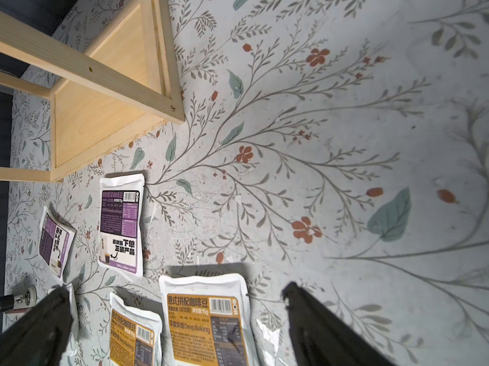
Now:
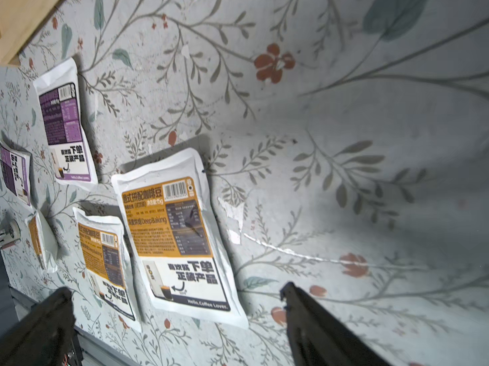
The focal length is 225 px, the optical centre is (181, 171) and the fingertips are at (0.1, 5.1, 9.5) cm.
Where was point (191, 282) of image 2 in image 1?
out of view
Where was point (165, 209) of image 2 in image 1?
[210, 320]
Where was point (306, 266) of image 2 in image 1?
out of view
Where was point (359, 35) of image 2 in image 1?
[365, 231]
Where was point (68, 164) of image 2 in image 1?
[117, 253]
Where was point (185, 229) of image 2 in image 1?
[227, 343]
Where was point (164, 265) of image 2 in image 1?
out of view
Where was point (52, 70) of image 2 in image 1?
[122, 177]
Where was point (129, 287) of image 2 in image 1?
out of view
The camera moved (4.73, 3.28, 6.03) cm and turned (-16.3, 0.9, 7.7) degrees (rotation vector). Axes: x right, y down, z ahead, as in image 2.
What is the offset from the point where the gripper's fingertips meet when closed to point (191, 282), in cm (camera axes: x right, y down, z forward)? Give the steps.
In image 1: out of view, so can't triangulate
Depth ≈ 18.4 cm
Right of the camera ≈ 0.8 cm
Down from the camera ≈ 8.5 cm
From the fingertips = (right, down, depth) - fingertips = (0.8, 8.5, 18.4) - (0.1, 5.1, 9.5) = (0.7, 3.4, 8.9) cm
Would closing now pinch that exact spot? no
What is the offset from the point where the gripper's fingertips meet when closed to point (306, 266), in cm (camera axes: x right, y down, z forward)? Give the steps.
In image 1: out of view, so can't triangulate
Depth ≈ 13.1 cm
Right of the camera ≈ 7.3 cm
Down from the camera ≈ 5.2 cm
From the fingertips = (right, down, depth) - fingertips = (7.3, 5.2, 13.1) - (0.1, 5.1, 9.5) = (7.2, 0.1, 3.6) cm
Would closing now pinch that exact spot? no
